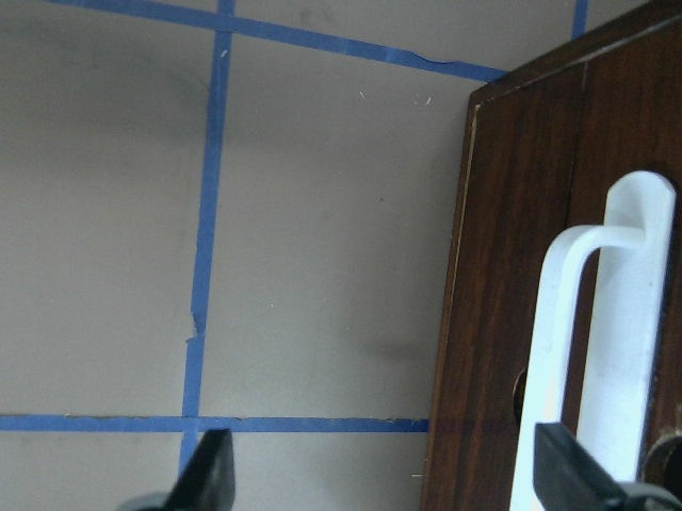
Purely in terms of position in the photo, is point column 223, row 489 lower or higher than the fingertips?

lower

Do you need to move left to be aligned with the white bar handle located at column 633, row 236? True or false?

false

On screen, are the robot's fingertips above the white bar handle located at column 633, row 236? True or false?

false

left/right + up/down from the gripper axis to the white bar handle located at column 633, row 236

right by 3.5 in and up by 2.5 in

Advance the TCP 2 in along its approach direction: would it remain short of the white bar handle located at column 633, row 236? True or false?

false

